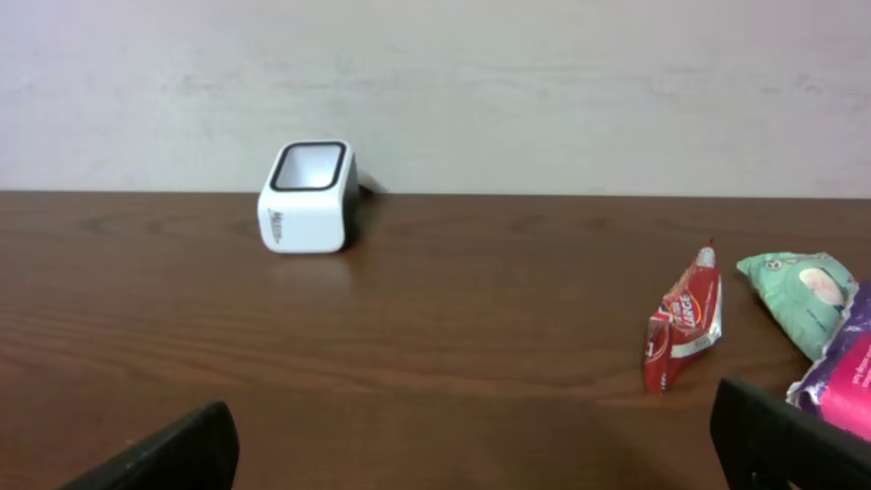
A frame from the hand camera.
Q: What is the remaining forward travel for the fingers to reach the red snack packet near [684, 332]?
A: Approx. 0.207 m.
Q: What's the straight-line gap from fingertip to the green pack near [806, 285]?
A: Approx. 0.372 m.
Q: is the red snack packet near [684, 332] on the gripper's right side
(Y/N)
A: Y.
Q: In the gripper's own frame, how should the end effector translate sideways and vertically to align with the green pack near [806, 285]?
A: Right by 0.262 m, down by 0.095 m.
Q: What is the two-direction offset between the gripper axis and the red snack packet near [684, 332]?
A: Right by 0.155 m, down by 0.111 m.
